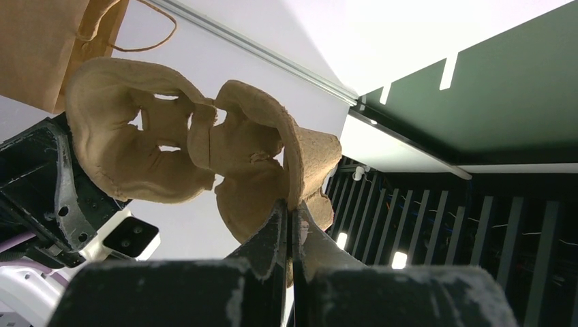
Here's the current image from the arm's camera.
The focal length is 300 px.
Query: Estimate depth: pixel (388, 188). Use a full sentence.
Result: The range from the camera to pixel (388, 188) is 193.7 cm.
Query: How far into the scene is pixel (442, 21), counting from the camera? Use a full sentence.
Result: Pixel (442, 21) sits 56.9 cm from the camera.
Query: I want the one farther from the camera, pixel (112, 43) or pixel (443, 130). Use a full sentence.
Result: Comparing pixel (443, 130) and pixel (112, 43), the more distant object is pixel (443, 130).
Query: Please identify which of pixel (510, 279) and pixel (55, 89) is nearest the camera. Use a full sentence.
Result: Of pixel (510, 279) and pixel (55, 89), the camera is closer to pixel (55, 89).
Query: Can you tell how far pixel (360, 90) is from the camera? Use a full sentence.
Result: The depth of pixel (360, 90) is 93.5 cm.
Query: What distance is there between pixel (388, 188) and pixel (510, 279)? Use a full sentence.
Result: The real-world distance between pixel (388, 188) and pixel (510, 279) is approximately 82.0 cm.
